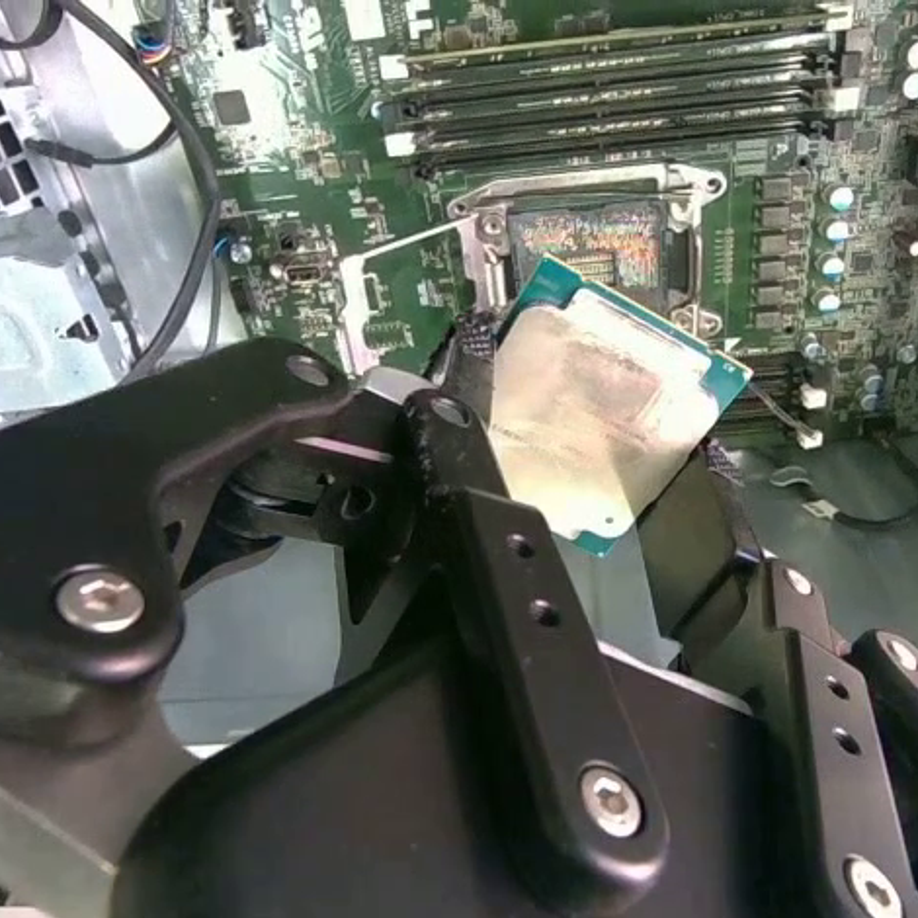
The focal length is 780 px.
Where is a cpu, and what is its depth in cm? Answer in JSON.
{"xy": [592, 420], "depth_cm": 14.5}
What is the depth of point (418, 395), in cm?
11.5
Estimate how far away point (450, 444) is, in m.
0.10
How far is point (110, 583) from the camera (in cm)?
6.2
